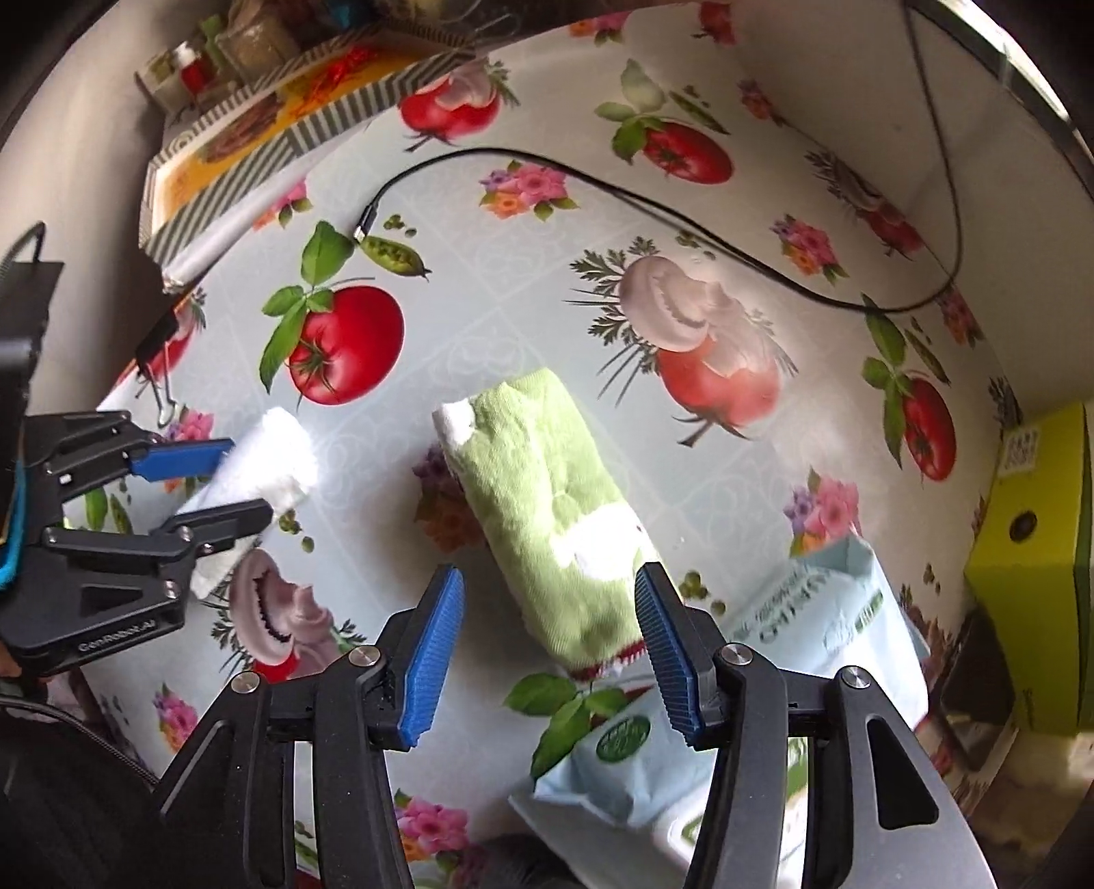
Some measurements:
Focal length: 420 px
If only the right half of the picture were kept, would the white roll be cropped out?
yes
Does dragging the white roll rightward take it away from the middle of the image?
no
